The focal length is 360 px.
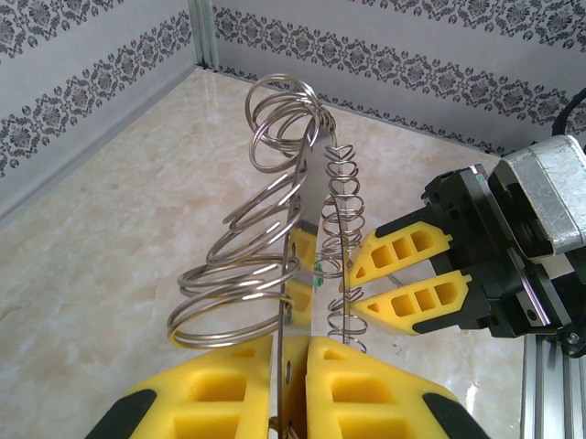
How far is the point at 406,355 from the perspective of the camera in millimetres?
423

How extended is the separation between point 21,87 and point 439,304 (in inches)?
24.19

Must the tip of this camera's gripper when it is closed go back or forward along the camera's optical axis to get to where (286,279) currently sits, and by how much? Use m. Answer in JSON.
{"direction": "back", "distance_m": 0.019}

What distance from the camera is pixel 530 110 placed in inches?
25.31

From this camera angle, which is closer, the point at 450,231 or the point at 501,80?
the point at 450,231

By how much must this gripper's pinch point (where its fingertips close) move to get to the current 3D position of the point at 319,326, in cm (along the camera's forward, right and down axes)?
(34.7, 3.9, 9.2)

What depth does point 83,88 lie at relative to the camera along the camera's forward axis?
1.983ft

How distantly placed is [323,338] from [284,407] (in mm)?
22

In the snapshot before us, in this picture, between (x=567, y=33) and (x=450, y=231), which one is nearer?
(x=450, y=231)

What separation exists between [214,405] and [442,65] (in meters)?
0.739

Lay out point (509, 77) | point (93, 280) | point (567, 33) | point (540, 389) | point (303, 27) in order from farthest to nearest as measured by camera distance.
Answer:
1. point (303, 27)
2. point (509, 77)
3. point (567, 33)
4. point (93, 280)
5. point (540, 389)

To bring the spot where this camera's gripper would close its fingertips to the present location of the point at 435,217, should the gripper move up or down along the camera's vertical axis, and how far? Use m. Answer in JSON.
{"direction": "up", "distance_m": 0.037}

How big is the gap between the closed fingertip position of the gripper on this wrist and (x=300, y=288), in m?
0.024

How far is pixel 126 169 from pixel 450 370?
1.826ft

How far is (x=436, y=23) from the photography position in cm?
61.5

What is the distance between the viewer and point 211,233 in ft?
1.715

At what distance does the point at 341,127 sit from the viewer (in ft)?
2.265

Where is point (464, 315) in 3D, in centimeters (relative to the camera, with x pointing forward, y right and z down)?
(18.2, 9.0, 4.7)

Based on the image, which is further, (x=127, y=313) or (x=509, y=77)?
(x=509, y=77)

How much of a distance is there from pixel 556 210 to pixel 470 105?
64.5 cm

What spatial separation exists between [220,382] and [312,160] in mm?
56

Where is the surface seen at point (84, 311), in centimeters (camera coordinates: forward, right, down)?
(44.2, -25.0, 11.0)

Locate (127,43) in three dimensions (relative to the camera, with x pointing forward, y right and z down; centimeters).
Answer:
(65.4, -29.2, -32.9)

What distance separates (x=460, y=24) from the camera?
0.599 meters

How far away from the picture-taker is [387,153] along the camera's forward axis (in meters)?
0.648

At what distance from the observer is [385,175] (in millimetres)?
612

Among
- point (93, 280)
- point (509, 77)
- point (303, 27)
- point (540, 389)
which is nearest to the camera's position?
point (540, 389)
